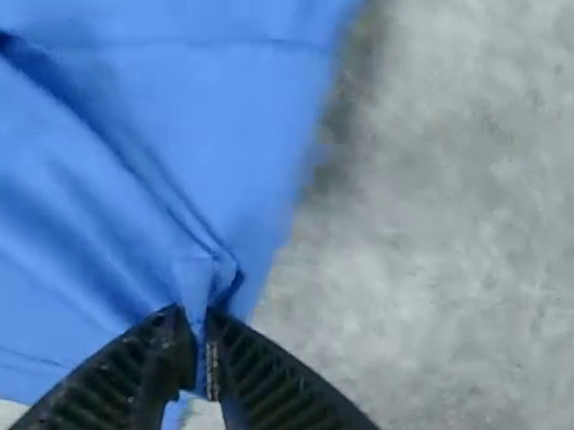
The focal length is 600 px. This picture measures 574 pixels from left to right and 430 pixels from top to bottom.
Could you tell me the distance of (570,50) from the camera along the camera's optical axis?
17.6 centimetres

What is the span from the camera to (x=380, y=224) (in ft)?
0.60

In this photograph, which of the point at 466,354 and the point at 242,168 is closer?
the point at 242,168

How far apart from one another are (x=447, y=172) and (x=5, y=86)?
12.5cm

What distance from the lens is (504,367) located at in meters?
0.20

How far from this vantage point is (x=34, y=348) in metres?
0.17

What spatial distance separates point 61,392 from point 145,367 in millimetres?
17

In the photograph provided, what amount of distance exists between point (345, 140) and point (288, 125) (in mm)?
23

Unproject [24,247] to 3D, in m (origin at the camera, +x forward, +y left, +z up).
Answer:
(0.159, 0.071, -0.009)

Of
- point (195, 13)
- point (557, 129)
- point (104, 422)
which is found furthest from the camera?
point (557, 129)

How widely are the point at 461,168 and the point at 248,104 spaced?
0.218 ft

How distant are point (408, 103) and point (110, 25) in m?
0.08

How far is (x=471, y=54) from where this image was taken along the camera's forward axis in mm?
173

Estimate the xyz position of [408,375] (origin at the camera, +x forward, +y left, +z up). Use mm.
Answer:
(197, -39, -52)

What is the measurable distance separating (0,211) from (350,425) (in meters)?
0.11

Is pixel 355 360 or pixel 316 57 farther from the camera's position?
pixel 355 360

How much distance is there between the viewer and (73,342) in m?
0.17

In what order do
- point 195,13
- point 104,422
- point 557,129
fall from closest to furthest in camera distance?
point 104,422, point 195,13, point 557,129

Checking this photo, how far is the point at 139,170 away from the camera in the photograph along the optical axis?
16.1cm

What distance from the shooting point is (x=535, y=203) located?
18.6 cm

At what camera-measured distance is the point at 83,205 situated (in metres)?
0.16

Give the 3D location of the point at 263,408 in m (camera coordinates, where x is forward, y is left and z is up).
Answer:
(0.102, 0.004, -0.033)
